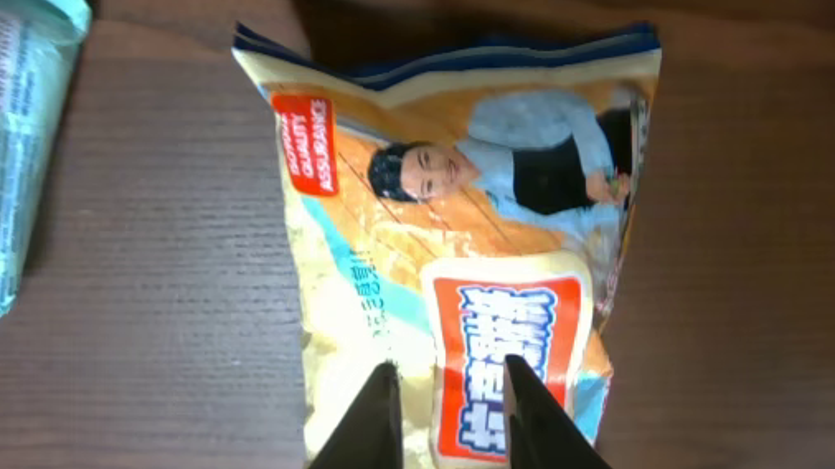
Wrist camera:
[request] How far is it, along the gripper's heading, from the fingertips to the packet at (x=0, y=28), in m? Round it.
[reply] roughly 0.08m
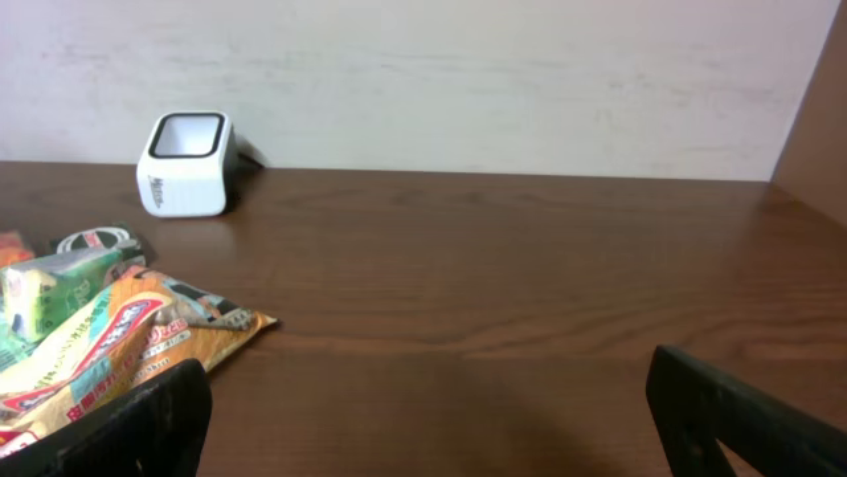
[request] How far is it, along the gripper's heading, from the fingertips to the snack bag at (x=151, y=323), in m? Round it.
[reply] roughly 0.16m
